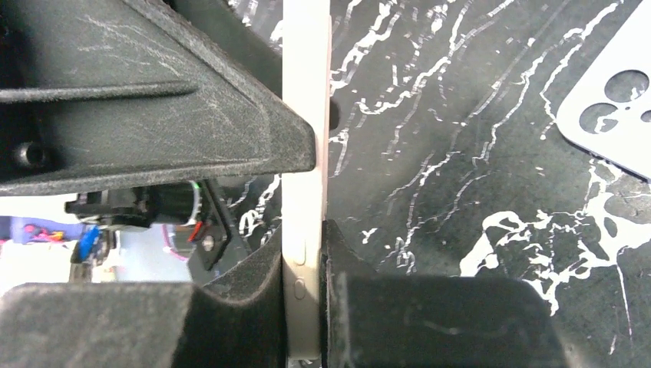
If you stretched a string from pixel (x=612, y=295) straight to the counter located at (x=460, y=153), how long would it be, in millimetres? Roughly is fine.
107
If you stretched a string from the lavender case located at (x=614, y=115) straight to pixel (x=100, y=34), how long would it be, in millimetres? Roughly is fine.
215
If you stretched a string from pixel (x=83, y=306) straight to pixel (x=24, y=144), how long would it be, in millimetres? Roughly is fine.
79
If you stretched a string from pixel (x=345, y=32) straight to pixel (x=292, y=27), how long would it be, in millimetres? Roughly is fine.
241
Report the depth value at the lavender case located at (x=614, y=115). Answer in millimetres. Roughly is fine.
163
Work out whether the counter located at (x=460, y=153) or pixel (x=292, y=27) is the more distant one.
counter located at (x=460, y=153)
